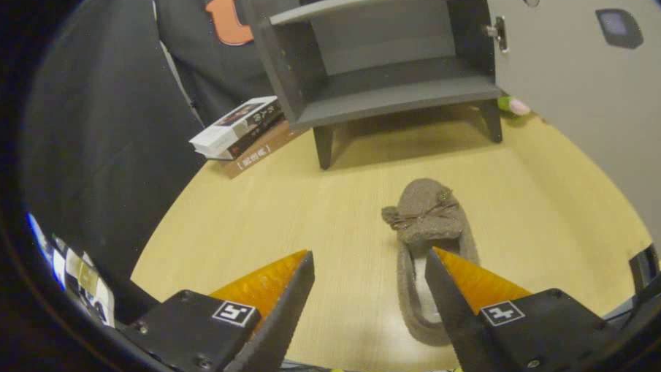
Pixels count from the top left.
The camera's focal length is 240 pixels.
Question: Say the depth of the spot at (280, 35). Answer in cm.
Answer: 12.9 cm

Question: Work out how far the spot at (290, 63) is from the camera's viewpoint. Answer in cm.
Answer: 14.5 cm

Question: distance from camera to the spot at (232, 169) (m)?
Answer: 0.236 m

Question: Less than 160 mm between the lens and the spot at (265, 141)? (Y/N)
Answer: N

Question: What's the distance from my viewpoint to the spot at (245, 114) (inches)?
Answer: 9.1 in

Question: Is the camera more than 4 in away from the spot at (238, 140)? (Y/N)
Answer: Y

